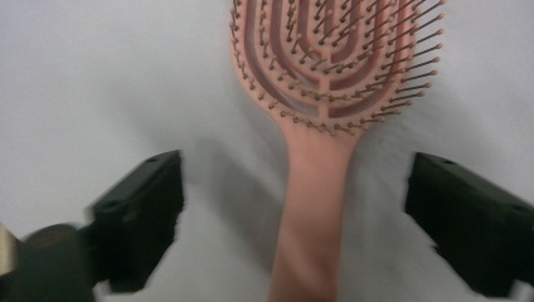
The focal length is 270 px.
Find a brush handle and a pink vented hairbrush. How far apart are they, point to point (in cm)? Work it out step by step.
Brush handle: pixel (309, 248), depth: about 9.5 cm
Pink vented hairbrush: pixel (333, 69), depth: about 9.6 cm
Difference across the image: about 6.3 cm
Depth difference = 9.6 - 9.5 = 0.1 cm
Distance = sqrt(difference across the image^2 + depth difference^2) = sqrt(6.3^2 + 0.1^2) = 6.3 cm
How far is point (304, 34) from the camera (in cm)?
9.7
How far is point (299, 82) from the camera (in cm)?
9.6
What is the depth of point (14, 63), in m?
0.109
